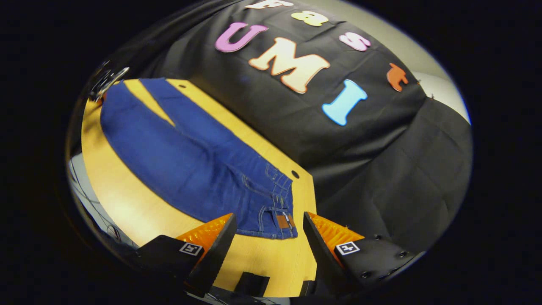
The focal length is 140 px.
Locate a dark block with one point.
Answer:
(252,283)

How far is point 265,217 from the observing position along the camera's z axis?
31.2 cm

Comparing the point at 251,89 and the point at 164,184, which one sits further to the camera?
the point at 251,89

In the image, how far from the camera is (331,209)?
2.849 ft

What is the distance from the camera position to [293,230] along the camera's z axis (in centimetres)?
33.6

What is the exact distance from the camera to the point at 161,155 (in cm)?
23.6

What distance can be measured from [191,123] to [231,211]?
360mm

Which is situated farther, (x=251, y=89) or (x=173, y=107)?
(x=251, y=89)

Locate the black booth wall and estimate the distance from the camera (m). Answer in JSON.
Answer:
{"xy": [360, 169], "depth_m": 0.807}

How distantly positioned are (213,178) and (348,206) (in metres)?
0.885

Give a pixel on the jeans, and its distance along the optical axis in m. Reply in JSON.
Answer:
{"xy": [182, 156], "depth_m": 0.281}

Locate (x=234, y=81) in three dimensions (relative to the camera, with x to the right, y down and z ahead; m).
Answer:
(-0.200, -0.466, 0.618)

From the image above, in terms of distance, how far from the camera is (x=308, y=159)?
81.3 cm

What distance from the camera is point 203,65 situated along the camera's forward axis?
57.6cm

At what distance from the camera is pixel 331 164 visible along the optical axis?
0.823 meters

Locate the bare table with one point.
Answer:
(271, 258)

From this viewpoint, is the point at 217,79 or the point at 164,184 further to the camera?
the point at 217,79

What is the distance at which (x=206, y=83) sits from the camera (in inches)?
25.32

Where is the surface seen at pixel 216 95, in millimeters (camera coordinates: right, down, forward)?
(-320, -405, 679)

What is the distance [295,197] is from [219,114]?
57.7cm

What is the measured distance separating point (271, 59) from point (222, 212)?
77.0cm

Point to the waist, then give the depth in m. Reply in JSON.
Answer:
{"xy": [281, 212], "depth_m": 0.358}
